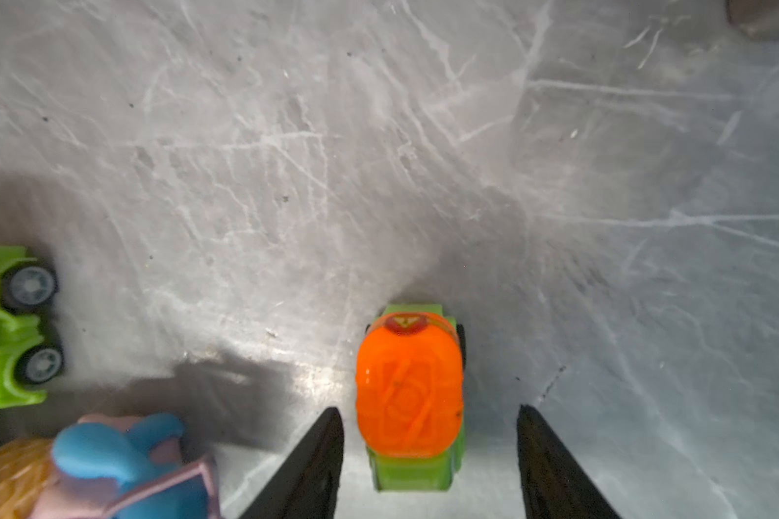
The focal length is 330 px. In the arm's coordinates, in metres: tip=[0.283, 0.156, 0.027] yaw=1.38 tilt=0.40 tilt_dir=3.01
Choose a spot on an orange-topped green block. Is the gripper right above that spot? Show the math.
Orange-topped green block: at (410, 398)
Spot straight below the gripper: (425, 424)
Gap right in the picture ~ -0.003 m
Gap up in the picture ~ 0.017 m
Picture right, in the arm's axes = (cos(yaw), sin(yaw)) = (cos(1.38), sin(1.38)) = (0.190, 0.982)
Picture up, in the arm's axes = (-sin(yaw), cos(yaw)) = (-0.982, 0.190)
Move = gap right * picture right + gap up * picture up = -0.003 * (0.190, 0.982) + 0.017 * (-0.982, 0.190) = (-0.017, 0.000) m
New position = tip + move = (0.283, 0.156) + (-0.017, 0.000) = (0.266, 0.156) m
Length of the move = sqrt((-0.017)**2 + 0.000**2) = 0.017 m
Lined up (within 0.02 m)? 0.017 < 0.02, so yes
